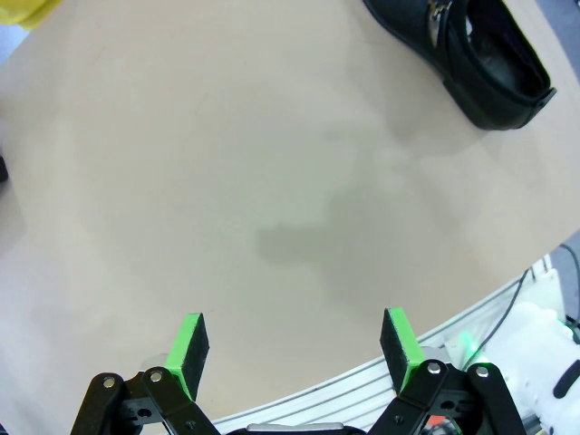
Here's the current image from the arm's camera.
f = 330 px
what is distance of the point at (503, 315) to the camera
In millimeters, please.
Estimated at 427 millimeters.

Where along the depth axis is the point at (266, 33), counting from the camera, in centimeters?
Roughly 29.3 centimeters from the viewpoint.

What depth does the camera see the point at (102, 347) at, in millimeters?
About 353 millimeters from the camera.

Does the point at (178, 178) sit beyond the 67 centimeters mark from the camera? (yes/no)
no

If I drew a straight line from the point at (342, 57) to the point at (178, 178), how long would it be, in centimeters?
Just about 20.3 centimeters.

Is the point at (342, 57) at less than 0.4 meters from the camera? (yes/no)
yes

